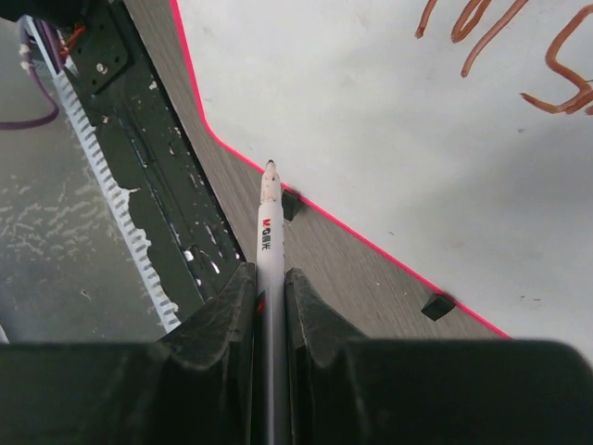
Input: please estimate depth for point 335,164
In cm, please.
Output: ~27 centimetres
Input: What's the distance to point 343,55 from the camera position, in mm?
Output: ~193 millimetres
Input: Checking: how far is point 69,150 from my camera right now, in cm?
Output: ~46 centimetres
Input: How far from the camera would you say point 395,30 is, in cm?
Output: ~17 centimetres
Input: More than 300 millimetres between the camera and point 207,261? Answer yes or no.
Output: Yes
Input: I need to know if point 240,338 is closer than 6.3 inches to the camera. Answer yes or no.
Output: Yes
